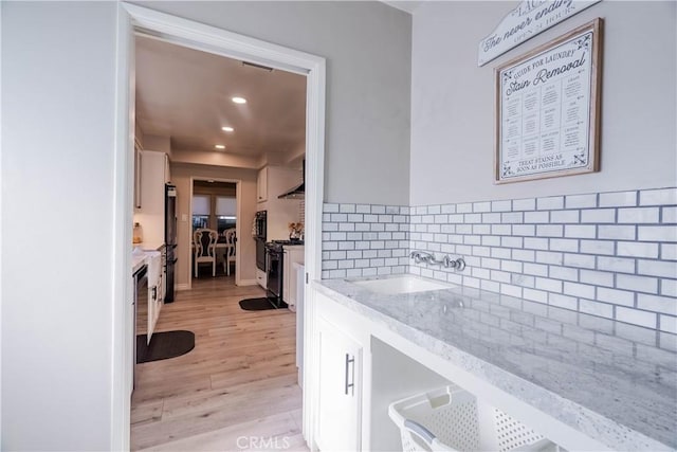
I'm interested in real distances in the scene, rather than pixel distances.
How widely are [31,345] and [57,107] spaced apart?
0.89 meters

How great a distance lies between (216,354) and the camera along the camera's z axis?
261 cm

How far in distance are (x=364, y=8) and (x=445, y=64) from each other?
0.56 metres

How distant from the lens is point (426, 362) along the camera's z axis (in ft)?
2.64

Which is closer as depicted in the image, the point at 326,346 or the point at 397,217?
the point at 326,346

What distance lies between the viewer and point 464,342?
0.73 metres

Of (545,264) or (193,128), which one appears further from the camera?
(193,128)

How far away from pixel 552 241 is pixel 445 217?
53 cm

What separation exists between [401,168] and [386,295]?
874 mm

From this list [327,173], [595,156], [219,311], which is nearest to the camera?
[595,156]

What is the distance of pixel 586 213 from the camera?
3.25 ft

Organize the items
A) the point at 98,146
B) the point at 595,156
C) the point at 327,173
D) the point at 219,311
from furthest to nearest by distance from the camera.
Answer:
the point at 219,311, the point at 327,173, the point at 98,146, the point at 595,156

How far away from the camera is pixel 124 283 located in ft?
3.93

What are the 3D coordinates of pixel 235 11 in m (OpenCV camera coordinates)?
(-0.48, -1.00, 1.36)

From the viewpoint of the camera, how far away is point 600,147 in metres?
0.96

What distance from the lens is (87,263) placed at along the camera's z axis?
3.76 feet

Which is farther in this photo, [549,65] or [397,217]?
[397,217]

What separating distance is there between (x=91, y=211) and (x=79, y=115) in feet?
1.20

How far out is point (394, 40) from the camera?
5.65 feet

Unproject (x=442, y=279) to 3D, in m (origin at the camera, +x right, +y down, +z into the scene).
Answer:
(0.55, 0.29, 1.56)

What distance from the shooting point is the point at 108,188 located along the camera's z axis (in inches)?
45.8

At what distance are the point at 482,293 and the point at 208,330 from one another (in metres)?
2.88

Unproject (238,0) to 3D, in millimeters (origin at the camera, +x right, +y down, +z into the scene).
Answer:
(-464, -1047, 1366)
